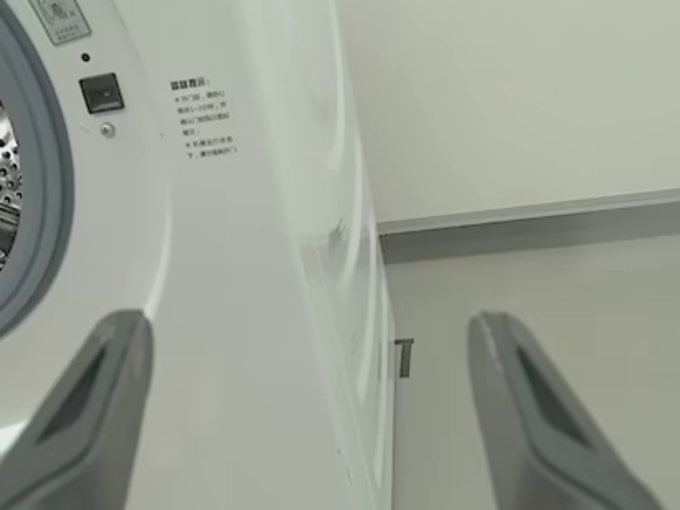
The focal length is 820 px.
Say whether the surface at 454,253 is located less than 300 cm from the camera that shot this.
yes
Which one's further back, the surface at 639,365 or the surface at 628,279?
The surface at 628,279 is further.
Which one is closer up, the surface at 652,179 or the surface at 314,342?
The surface at 314,342 is the nearer one.
